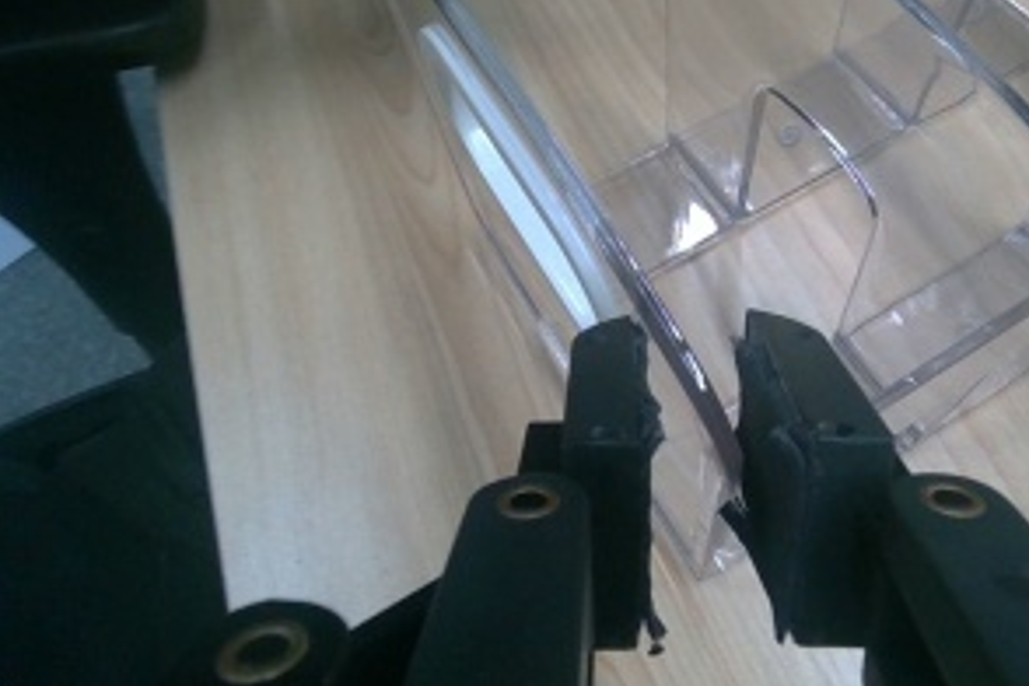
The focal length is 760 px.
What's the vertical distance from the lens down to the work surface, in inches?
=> Approximately 9.1 inches
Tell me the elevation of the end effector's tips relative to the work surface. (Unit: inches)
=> Approximately 5.0 inches
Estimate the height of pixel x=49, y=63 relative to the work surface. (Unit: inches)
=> Approximately 1.3 inches
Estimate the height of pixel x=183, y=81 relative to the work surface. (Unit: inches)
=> Approximately 0.0 inches
